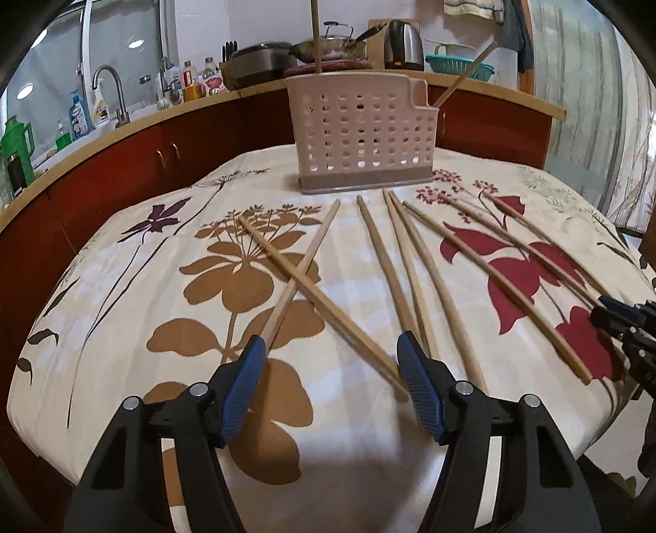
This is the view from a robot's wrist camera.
When the surface at x=463, y=168 and the surface at x=373, y=228 are compared by camera distance, the farther is the surface at x=463, y=168.
From where the picture was taken, the surface at x=346, y=101 is about 22 cm away.
From where the picture was taken, the surface at x=169, y=169 is about 63 cm away.
